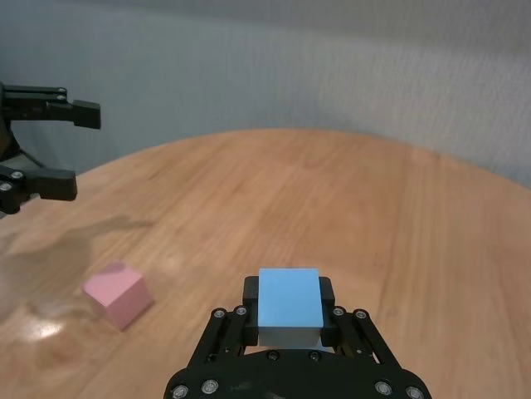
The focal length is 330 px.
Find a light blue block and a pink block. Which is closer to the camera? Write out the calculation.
Light blue block: at (290, 309), depth ~ 14.1 cm
Pink block: at (117, 291), depth ~ 21.7 cm
Comparison: 14.1 < 21.7
Closer to the camera: light blue block
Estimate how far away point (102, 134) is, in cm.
105.2
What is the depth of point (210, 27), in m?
0.547
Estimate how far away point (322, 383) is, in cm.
10.3
